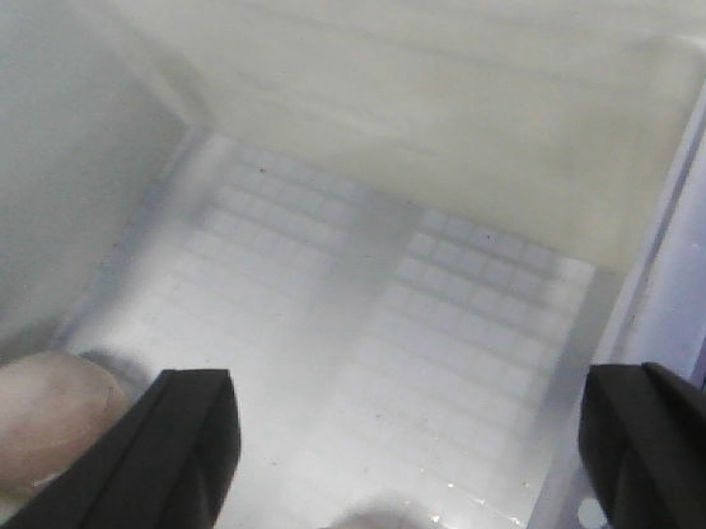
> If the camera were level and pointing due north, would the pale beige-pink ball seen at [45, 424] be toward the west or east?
West
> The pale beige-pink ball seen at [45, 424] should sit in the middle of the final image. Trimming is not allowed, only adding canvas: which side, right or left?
Left
